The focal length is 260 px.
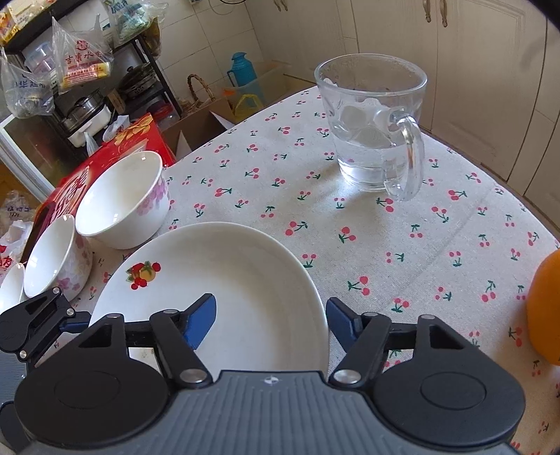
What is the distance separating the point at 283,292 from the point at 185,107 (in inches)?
53.91

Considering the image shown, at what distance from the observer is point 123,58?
1011 millimetres

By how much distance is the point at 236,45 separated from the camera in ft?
4.315

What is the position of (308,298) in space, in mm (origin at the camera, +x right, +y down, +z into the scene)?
(19, 30, 132)

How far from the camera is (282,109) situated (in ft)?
1.019

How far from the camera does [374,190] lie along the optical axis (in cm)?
20.6

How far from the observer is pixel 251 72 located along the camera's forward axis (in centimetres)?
128.5

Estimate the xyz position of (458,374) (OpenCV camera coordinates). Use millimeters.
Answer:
(48, 35, 48)

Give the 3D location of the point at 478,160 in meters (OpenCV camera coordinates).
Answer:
(0.765, -0.293, 0.700)

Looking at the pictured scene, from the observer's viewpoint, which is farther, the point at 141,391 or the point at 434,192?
the point at 434,192

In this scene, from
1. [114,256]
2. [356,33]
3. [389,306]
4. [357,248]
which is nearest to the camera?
[389,306]

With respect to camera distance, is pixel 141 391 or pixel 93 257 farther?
pixel 93 257

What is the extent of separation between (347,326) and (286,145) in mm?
218

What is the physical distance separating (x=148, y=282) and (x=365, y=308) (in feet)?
0.527

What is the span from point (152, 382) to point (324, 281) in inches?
5.59

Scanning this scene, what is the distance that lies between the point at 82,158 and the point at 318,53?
1281 mm

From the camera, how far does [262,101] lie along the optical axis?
4.543ft

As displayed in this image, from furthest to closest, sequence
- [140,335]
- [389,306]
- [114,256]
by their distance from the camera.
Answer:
[114,256], [389,306], [140,335]

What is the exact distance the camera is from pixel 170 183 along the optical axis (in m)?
0.285

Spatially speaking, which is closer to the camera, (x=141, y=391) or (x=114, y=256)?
(x=141, y=391)

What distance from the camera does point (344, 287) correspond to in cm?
17.0

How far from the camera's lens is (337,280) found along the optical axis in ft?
0.571

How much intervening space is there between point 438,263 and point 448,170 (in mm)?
100
